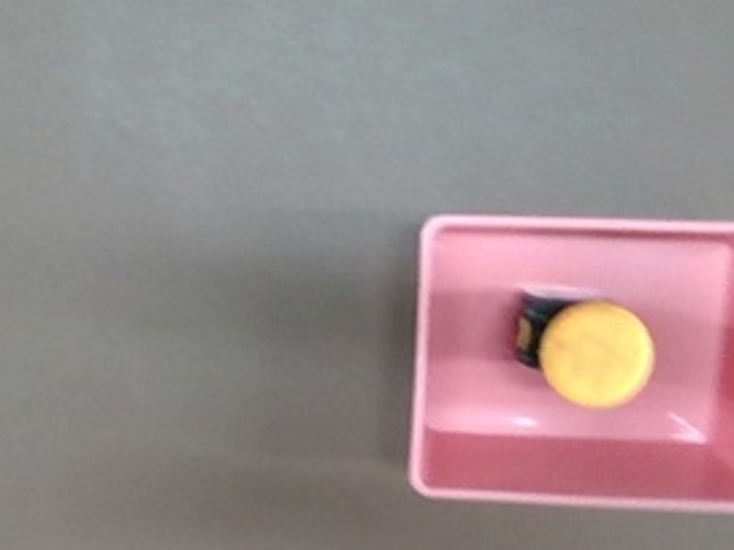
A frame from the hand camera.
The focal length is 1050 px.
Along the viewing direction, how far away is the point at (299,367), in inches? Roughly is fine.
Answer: 19in.
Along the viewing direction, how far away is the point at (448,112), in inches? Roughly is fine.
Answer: 18in.
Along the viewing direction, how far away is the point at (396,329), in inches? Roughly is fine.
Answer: 19in.
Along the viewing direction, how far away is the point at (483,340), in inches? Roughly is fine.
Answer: 19in.
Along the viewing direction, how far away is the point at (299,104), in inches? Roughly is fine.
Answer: 18in.
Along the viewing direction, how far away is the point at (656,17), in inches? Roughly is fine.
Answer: 18in.
